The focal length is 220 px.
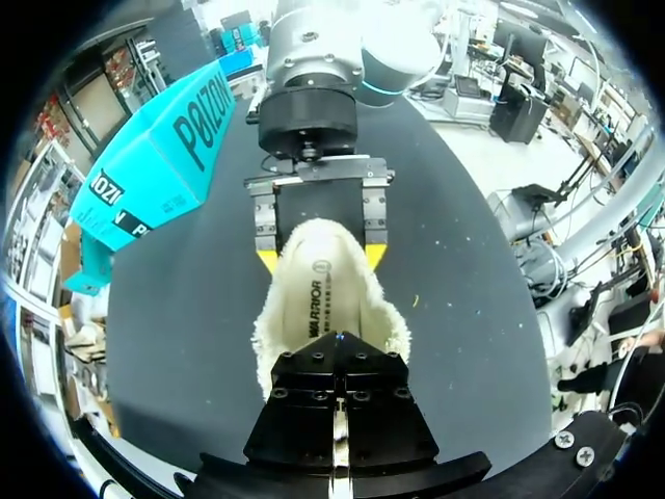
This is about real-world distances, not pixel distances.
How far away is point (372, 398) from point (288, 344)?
0.404 feet

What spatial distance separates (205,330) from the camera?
0.21 metres

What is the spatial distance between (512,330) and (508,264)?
80 mm

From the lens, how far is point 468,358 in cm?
17.6

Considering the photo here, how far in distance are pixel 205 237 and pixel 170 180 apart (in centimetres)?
9.9

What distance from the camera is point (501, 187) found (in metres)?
1.15

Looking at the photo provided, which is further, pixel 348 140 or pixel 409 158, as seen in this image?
pixel 409 158

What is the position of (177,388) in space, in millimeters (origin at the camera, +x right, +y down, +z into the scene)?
(-199, 163, 180)

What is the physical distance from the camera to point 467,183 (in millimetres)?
263

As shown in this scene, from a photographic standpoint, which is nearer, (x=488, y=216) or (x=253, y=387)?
(x=253, y=387)

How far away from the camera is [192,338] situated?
208 mm

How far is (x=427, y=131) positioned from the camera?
12.58 inches

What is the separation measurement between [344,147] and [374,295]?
0.11 m

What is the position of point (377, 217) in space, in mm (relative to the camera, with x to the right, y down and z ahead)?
(35, -34, 192)

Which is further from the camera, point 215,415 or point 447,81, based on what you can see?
point 447,81

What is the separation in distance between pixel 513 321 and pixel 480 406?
101 mm

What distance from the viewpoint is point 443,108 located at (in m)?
1.44

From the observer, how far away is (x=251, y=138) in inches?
13.93

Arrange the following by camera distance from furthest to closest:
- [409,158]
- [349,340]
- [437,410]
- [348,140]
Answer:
[409,158], [437,410], [348,140], [349,340]

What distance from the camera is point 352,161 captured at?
6.78 inches

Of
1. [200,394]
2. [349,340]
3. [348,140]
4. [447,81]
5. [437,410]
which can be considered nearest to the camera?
[349,340]

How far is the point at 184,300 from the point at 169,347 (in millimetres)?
68

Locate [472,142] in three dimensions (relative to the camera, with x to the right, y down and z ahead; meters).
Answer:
(1.070, -0.903, 1.344)
